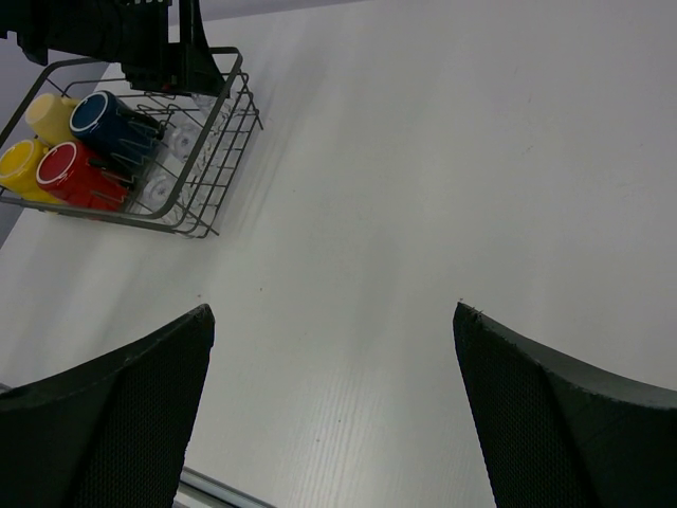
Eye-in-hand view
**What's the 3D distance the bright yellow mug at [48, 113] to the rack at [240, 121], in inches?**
10.8 in.

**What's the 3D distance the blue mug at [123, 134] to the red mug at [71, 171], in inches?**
3.6 in.

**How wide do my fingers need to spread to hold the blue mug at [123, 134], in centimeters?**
7.8 cm.

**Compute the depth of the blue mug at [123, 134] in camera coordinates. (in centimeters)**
59.4 cm.

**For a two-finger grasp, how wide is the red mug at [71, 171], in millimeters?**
76 mm.

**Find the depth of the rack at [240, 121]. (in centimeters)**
62.8 cm.

